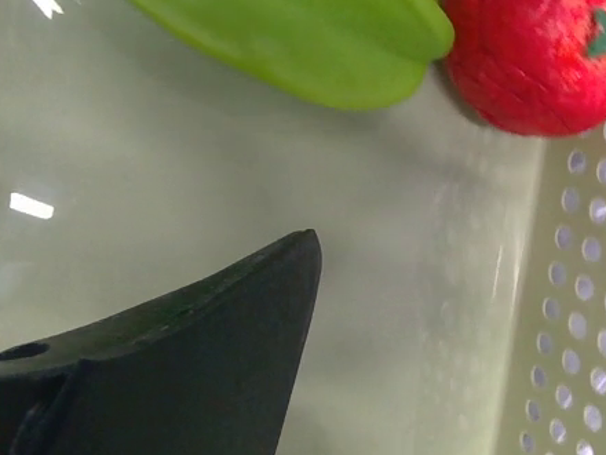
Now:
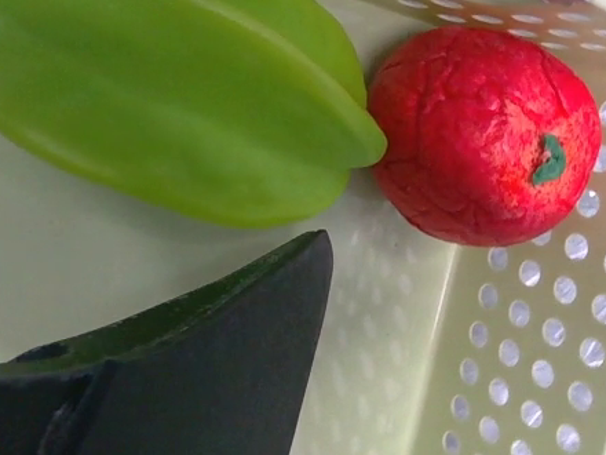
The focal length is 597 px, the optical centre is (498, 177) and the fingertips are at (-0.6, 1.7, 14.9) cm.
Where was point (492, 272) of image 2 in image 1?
[571, 176]
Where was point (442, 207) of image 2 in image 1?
[509, 91]
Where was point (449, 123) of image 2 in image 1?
[507, 8]
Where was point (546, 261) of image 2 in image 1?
out of view
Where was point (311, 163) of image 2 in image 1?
[391, 49]
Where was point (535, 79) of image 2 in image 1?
out of view
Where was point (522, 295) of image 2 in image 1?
[601, 194]
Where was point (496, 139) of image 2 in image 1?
[549, 16]
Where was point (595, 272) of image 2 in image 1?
out of view
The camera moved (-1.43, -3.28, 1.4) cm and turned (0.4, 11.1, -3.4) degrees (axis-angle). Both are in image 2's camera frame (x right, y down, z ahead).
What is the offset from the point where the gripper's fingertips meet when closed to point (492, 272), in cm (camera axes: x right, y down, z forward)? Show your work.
Same point in image 1: (571, 176)
Lens distortion: small
With the camera's turn undone = (571, 176) rotated by (-0.4, -11.1, 3.4) degrees = (455, 181)
Shift in y = 181 − 272 = -91 px
Pixels from centre = 181 − 177 = 4 px
Depth = (focal length × move down − pixels from centre × move ahead) / shift = (597 × (-3.28) − 4 × 1.4) / (-91) = (-1958.16 − 5.6) / (-91) = -1963.76 / (-91) = 21.6 cm
Right of the camera = (x − centre x) × depth / focal length = (492 − 498) × 21.6 / 597 = -0.2 cm
Down from the camera = (y − centre y) × depth / focal length = (272 − 177) × 21.6 / 597 = 3.4 cm
Offset = (right, down, depth) − fingertips = (-0.2, 3.4, 21.6) − (-0.6, 1.7, 14.9) = (0.4, 1.7, 6.7) cm
Between the fingers? no
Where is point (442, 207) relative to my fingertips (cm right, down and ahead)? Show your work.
Same point in image 1: (509, 91)
Lens distortion: small
With the camera's turn undone = (509, 91) rotated by (-0.4, -11.1, 3.4) degrees = (397, 91)
Shift in y = 91 − 207 = -116 px
Pixels from centre = 91 − 177 = -86 px
Depth = (focal length × move down − pixels from centre × move ahead) / shift = (597 × (-3.28) − (-86) × 1.4) / (-116) = (-1958.16 − (-120.4)) / (-116) = -1837.76 / (-116) = 15.8 cm
Right of the camera = (x − centre x) × depth / focal length = (442 − 498) × 15.8 / 597 = -1.5 cm
Down from the camera = (y − centre y) × depth / focal length = (207 − 177) × 15.8 / 597 = 0.8 cm
Offset = (right, down, depth) − fingertips = (-1.5, 0.8, 15.8) − (-0.6, 1.7, 14.9) = (-0.9, -0.9, 0.9) cm
Between the fingers? maybe
